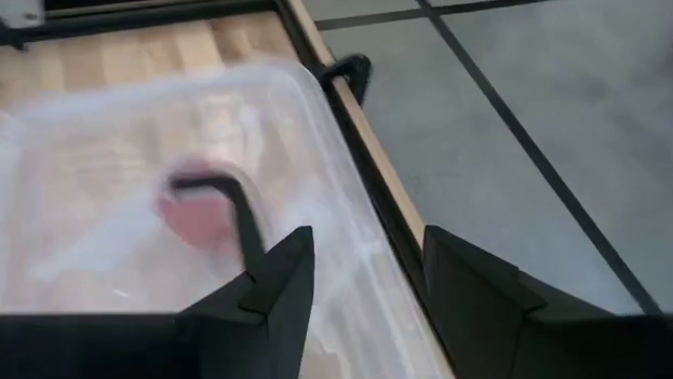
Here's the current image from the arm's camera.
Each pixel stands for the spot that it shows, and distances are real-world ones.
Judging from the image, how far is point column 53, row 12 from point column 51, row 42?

Approximately 3.6 centimeters

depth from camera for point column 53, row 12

Approximately 41.5 centimeters

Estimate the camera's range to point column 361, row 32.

Approximately 167.2 centimeters

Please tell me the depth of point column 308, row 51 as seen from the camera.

Approximately 45.7 centimeters

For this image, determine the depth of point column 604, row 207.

Approximately 137.6 centimeters

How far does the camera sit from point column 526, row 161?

Approximately 143.4 centimeters

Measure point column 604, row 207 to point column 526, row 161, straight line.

Approximately 34.1 centimeters

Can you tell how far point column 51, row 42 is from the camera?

Approximately 41.8 centimeters

